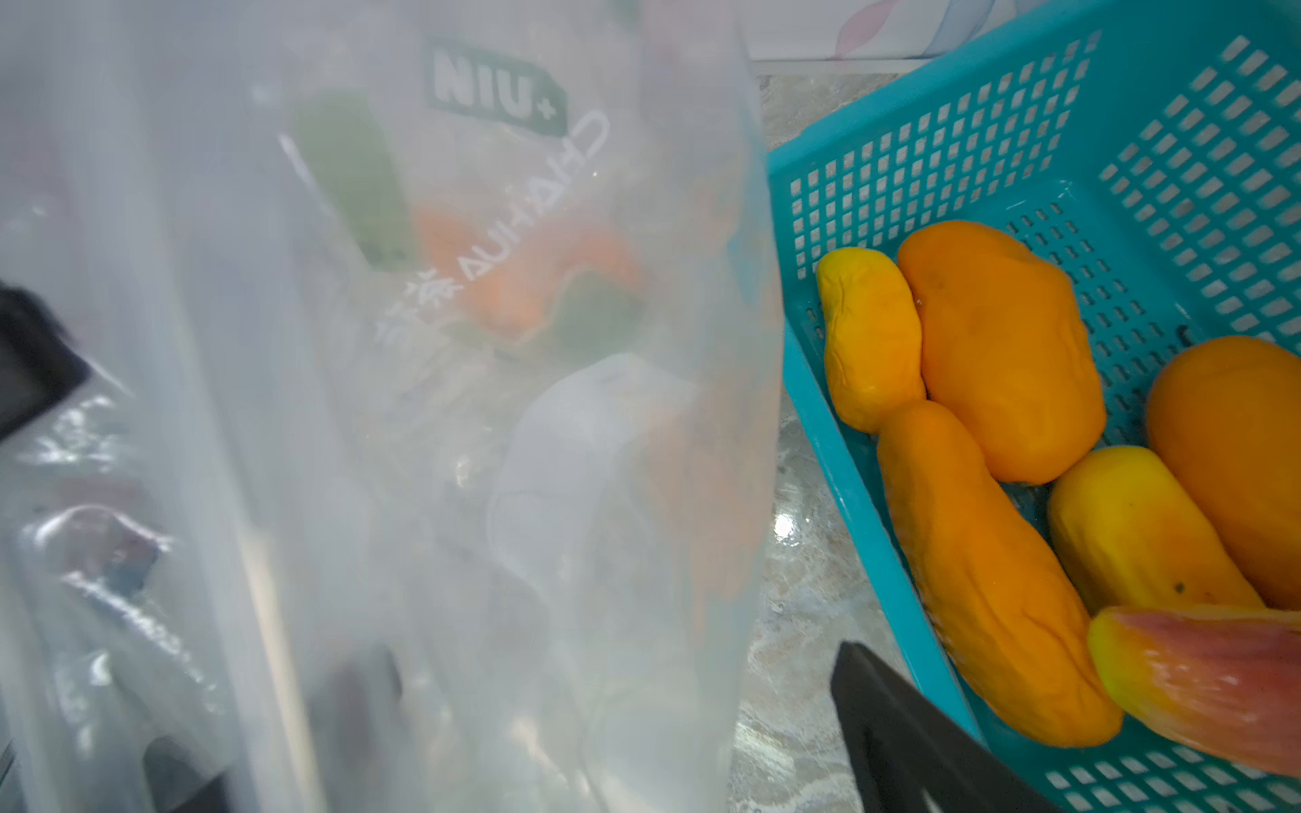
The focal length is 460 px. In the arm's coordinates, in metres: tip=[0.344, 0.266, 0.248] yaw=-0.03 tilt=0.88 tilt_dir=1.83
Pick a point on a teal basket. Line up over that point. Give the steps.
Teal basket: pixel (1104, 131)
Spot straight below the gripper: (737, 617)
Error right in the image ≈ 0.243 m
Error up in the image ≈ 0.261 m
Image right, in the arm's axes = (cos(yaw), sin(yaw)) = (cos(-0.03), sin(-0.03)) = (1.000, -0.030)
Image up, in the arm's axes = (-sin(yaw), cos(yaw)) = (0.030, 1.000)
Move = error right × image right + error up × image up = 0.243 × (1.000, -0.030) + 0.261 × (0.030, 1.000) = (0.251, 0.254) m
New position = tip + move = (0.344, 0.266) + (0.251, 0.254) = (0.595, 0.520) m
Length of the move = √(0.251² + 0.254²) = 0.357 m
Lined up before moving (within 0.02 m)? 0.357 ≥ 0.02, so no
